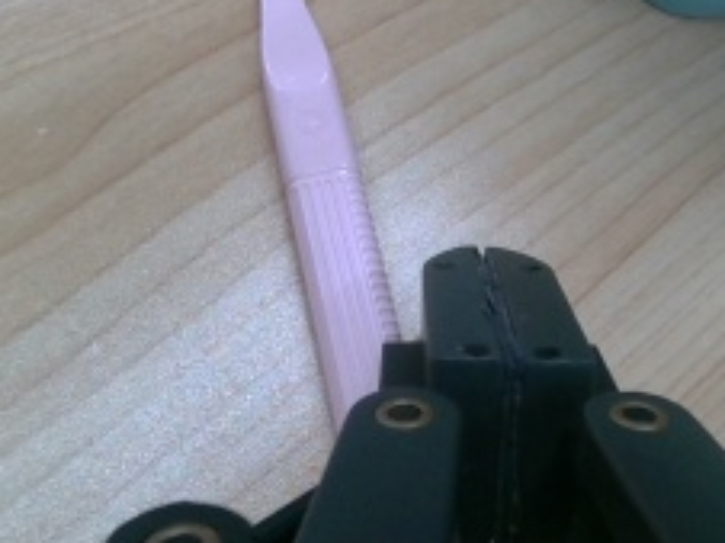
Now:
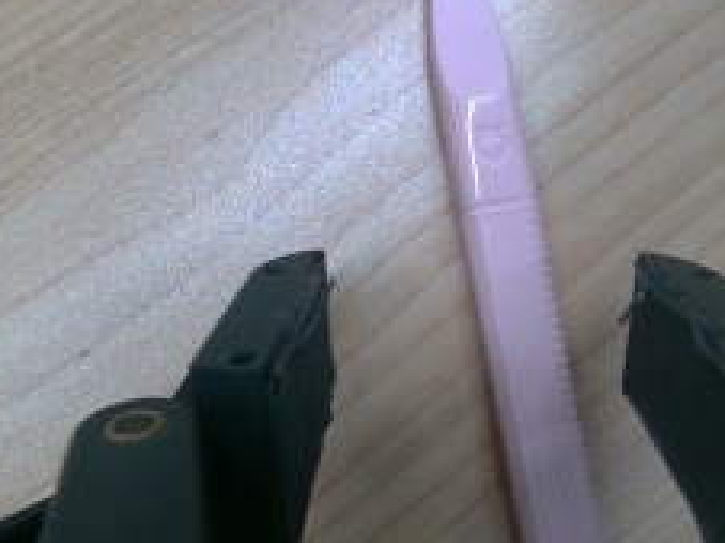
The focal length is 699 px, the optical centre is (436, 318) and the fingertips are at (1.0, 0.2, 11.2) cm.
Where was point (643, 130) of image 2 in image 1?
[468, 135]
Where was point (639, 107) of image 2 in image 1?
[463, 118]
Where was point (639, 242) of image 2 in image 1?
[471, 230]
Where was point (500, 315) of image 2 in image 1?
[321, 276]
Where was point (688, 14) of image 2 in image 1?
[499, 51]
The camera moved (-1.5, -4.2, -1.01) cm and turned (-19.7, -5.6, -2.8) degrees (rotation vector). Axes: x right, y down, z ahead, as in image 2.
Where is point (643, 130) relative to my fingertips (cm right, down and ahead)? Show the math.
Same point in image 1: (468, 135)
Lens distortion: small
Corrected for the turn = (468, 135) rotated by (19.7, 5.6, 2.8) degrees = (567, -160)
Disparity in y = -160 - 130 = -290 px
Pixels from centre = -160 - 318 = -478 px
Depth = (focal length * move down - pixels from centre * move ahead) / disparity = (699 * (-4.2) - (-478) * (-1.01)) / (-290) = (-2935.8 - 482.78) / (-290) = -3418.58 / (-290) = 11.8 cm
Right of the camera = (x - centre x) * depth / focal length = (643 - 436) * 11.8 / 699 = 3.5 cm
Down from the camera = (y - centre y) * depth / focal length = (130 - 318) * 11.8 / 699 = -3.2 cm
From the fingertips = (right, down, depth) - fingertips = (3.5, -3.2, 11.8) - (1.0, 0.2, 11.2) = (2.5, -3.4, 0.6) cm
Would closing now pinch that exact spot? no
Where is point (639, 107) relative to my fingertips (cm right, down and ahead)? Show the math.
Same point in image 1: (463, 118)
Lens distortion: small
Corrected for the turn = (463, 118) rotated by (19.7, 5.6, 2.8) degrees = (562, -184)
Disparity in y = -184 - 107 = -291 px
Pixels from centre = -184 - 318 = -502 px
Depth = (focal length * move down - pixels from centre * move ahead) / disparity = (699 * (-4.2) - (-502) * (-1.01)) / (-291) = (-2935.8 - 507.02) / (-291) = -3442.82 / (-291) = 11.8 cm
Right of the camera = (x - centre x) * depth / focal length = (639 - 436) * 11.8 / 699 = 3.4 cm
Down from the camera = (y - centre y) * depth / focal length = (107 - 318) * 11.8 / 699 = -3.6 cm
From the fingertips = (right, down, depth) - fingertips = (3.4, -3.6, 11.8) - (1.0, 0.2, 11.2) = (2.4, -3.8, 0.6) cm
Would closing now pinch that exact spot? no
